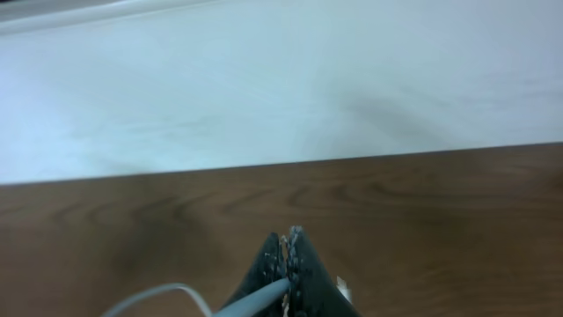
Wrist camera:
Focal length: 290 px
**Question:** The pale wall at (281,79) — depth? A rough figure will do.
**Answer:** ~46 centimetres.

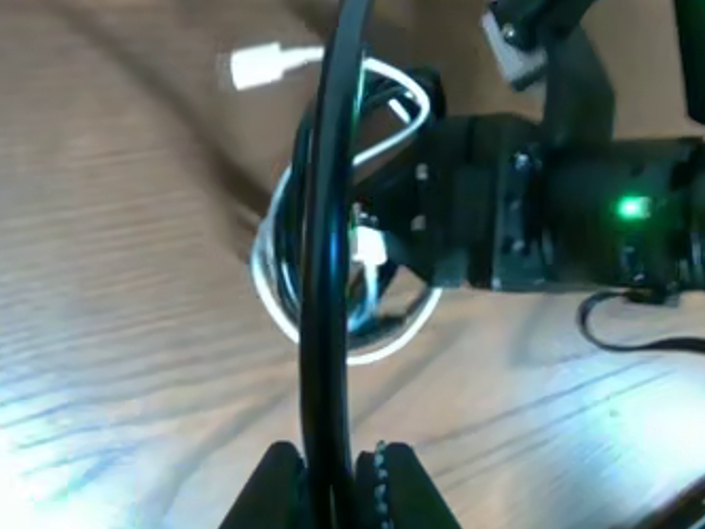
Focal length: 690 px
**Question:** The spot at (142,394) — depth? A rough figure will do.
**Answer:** ~29 centimetres.

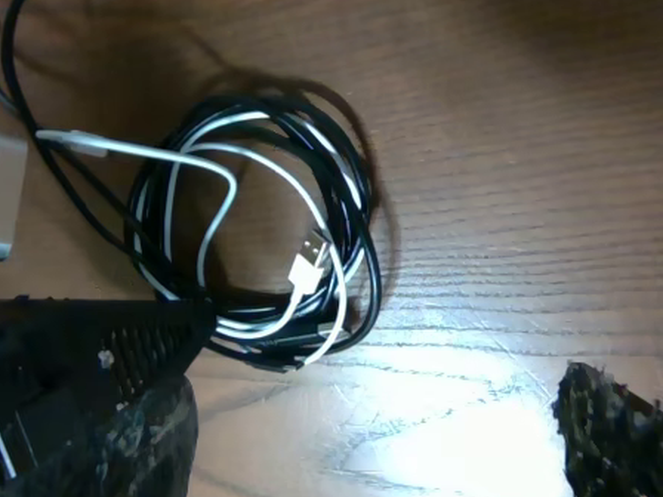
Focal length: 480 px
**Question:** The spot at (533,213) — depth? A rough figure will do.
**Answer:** ~19 centimetres.

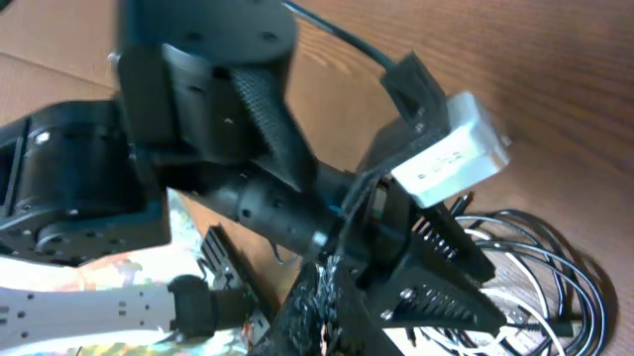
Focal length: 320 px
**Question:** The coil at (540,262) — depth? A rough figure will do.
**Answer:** ~28 centimetres.

